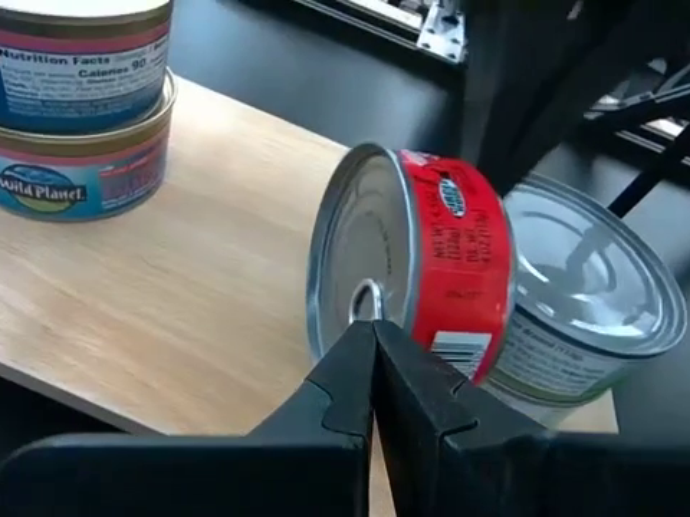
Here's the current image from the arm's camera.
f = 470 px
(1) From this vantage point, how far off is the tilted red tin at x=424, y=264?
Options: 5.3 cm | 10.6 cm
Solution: 10.6 cm
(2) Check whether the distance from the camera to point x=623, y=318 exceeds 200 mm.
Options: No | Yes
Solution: No
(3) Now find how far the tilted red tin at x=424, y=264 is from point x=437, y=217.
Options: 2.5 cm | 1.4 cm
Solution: 1.4 cm
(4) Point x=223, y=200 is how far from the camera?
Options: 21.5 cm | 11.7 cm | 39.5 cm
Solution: 21.5 cm
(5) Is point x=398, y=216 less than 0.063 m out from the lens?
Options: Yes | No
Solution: No
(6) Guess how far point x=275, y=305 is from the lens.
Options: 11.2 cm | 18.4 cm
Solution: 18.4 cm
